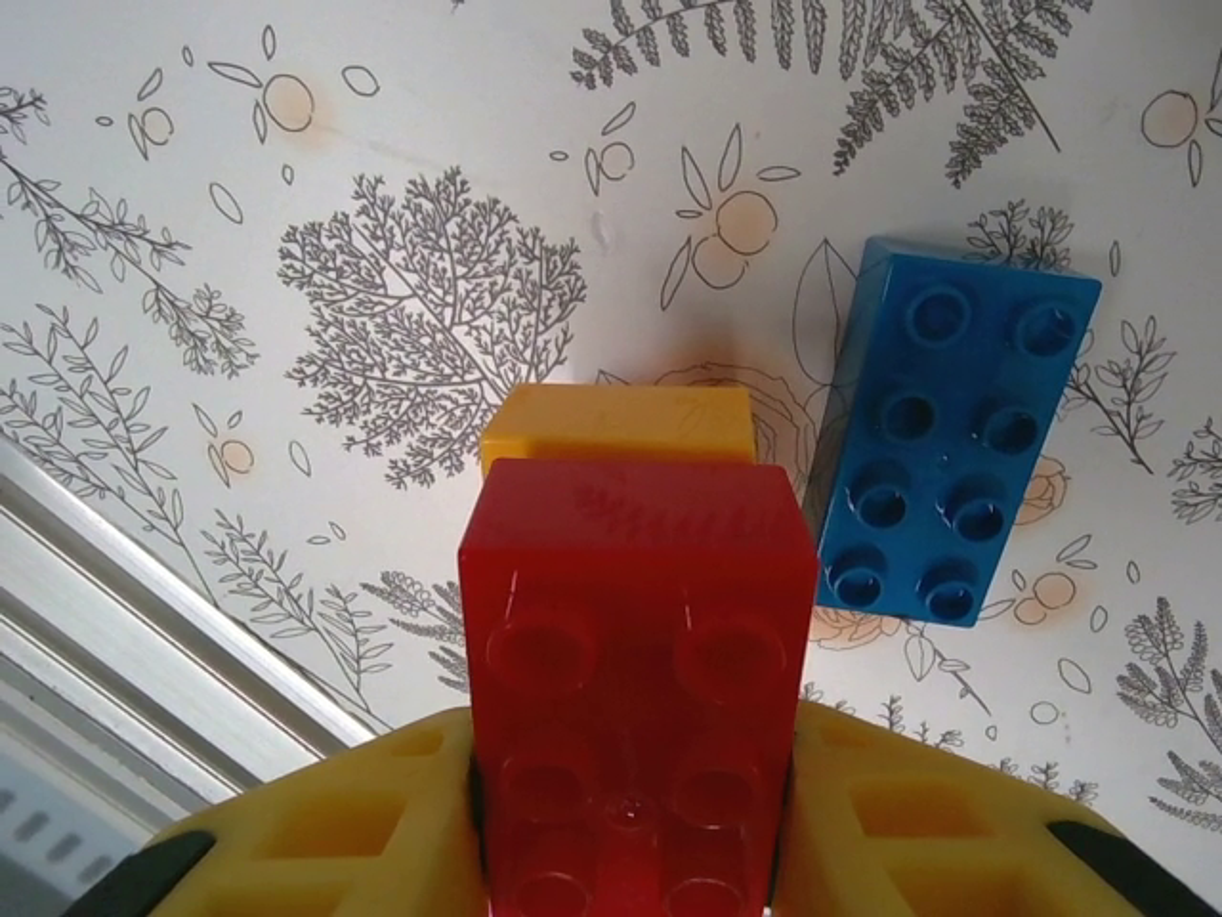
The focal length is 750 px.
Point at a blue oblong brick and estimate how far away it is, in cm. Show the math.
Position in the image: (955, 447)
Edge pixels: (900, 617), (984, 262)
Size in pixels = sqrt((984 - 900)^2 + (617 - 262)^2) = 365 px
True size: about 6.2 cm
Depth = focal length * true size / size in pixels = 750 * 6.2 / 365 = 12.7 cm
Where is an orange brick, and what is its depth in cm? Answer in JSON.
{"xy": [615, 425], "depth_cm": 9.7}
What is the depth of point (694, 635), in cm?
6.9
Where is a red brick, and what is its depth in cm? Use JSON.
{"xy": [631, 612], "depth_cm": 7.0}
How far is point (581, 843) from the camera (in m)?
0.079
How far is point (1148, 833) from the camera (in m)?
0.174
